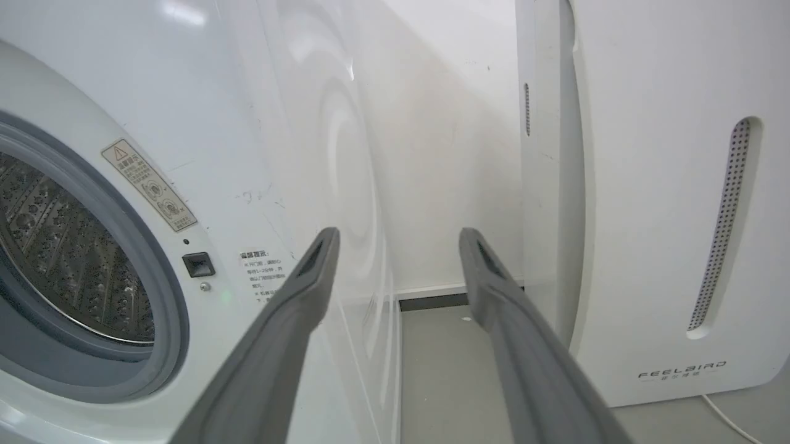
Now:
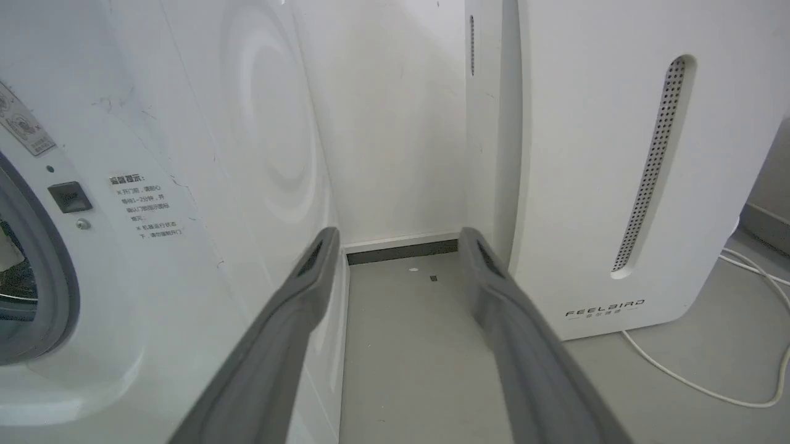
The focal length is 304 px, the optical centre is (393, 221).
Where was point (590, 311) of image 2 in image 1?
[665, 372]
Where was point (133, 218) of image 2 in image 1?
[254, 285]
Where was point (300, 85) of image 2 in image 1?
[364, 147]
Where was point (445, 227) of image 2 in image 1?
hidden
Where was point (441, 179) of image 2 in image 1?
[494, 228]
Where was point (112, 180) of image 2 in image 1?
[242, 255]
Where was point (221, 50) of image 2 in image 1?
[318, 136]
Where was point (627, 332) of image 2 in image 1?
[708, 396]
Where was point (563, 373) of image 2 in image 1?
on the gripper
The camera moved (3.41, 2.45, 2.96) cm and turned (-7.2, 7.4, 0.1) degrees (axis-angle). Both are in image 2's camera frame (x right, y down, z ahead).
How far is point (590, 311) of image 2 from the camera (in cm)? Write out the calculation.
Same point in image 1: (665, 372)
Lens distortion: too large to triangulate
Depth by eye ~ 53.8 cm
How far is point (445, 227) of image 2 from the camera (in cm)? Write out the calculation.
Same point in image 1: hidden, so can't triangulate
Depth by eye ~ 83.4 cm
